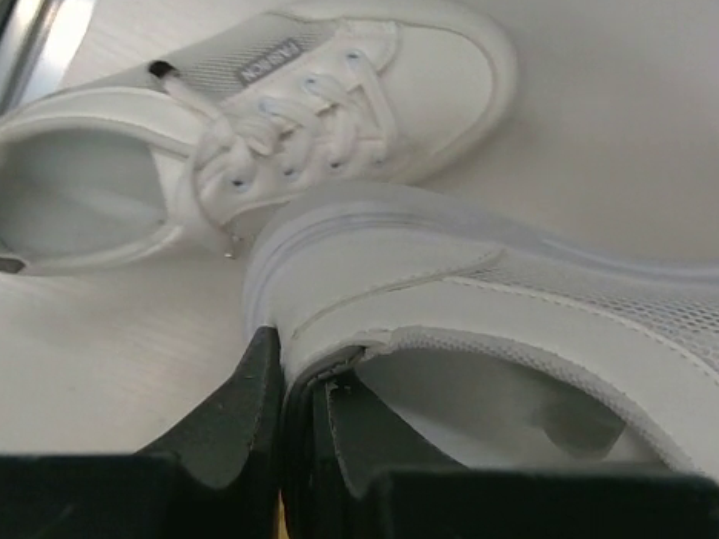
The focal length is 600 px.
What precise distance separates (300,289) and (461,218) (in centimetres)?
4.9

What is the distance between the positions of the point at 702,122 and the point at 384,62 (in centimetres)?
18.7

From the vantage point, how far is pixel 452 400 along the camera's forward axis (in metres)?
0.136

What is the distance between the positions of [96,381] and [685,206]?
31.2 centimetres

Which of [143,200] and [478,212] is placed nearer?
[478,212]

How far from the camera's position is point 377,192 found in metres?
0.162

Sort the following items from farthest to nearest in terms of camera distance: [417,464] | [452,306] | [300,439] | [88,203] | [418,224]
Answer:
[88,203], [418,224], [452,306], [300,439], [417,464]

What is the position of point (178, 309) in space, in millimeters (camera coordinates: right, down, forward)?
(-87, 19, 284)

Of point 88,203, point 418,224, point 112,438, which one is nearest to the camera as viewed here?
point 418,224

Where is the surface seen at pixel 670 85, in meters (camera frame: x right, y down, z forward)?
(0.156, -0.093, 0.311)

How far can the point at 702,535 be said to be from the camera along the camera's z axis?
0.033 m

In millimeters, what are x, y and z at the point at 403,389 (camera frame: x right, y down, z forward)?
(9, 26, 133)

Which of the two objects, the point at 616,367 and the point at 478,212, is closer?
the point at 616,367

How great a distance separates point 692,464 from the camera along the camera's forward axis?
11.0 centimetres

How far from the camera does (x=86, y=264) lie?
20.6cm

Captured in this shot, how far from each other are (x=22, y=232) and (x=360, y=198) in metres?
0.132

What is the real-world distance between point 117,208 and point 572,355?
7.42 inches

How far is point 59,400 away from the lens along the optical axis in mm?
280

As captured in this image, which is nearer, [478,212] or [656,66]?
[478,212]

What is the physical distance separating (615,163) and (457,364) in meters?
0.222

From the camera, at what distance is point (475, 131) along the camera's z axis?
0.251 m

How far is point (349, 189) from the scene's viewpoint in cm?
16.4

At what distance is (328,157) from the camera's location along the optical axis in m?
0.219
